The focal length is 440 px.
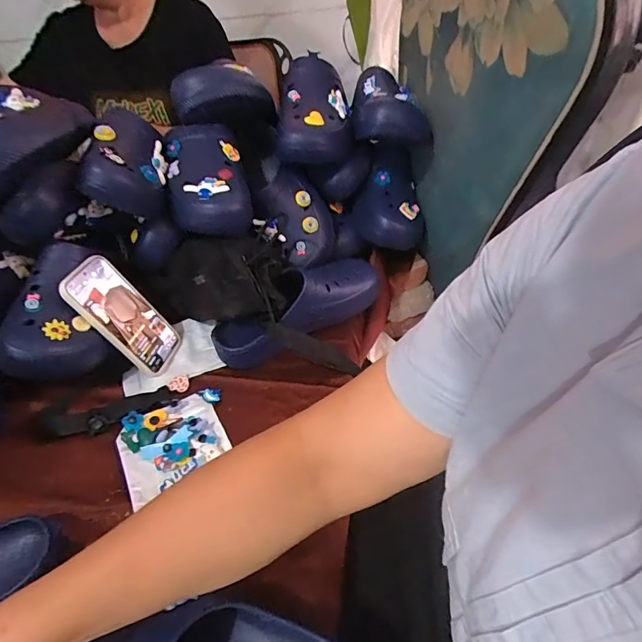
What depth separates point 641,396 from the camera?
0.539 ft

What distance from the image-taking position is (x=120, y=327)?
568 mm

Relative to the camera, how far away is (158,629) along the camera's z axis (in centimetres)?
31.7

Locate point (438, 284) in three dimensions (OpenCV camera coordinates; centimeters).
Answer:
(21.0, -6.6, 78.2)

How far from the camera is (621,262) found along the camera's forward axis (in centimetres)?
18.3

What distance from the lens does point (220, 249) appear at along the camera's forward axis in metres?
0.59

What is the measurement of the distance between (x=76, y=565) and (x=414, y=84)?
728 mm

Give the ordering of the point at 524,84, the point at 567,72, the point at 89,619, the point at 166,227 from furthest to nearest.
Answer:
the point at 166,227
the point at 524,84
the point at 567,72
the point at 89,619

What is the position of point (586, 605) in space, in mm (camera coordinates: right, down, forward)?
(113, 121, 186)

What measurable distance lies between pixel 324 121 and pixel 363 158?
0.278ft

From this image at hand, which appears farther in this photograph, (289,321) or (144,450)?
(289,321)

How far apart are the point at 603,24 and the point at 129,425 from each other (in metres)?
0.65

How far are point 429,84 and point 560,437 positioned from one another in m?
0.61

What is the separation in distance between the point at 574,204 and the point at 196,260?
1.670ft

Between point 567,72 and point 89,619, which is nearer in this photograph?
point 89,619

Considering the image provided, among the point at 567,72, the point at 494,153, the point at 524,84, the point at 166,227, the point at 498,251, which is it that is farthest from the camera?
the point at 166,227

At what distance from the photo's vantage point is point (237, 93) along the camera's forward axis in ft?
1.98

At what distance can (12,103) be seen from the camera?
0.49 m

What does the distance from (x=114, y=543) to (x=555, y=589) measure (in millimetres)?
259

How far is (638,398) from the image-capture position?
165mm

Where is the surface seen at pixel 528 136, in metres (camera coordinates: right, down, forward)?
(0.234, -0.209, 0.494)

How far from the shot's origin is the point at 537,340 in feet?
0.69
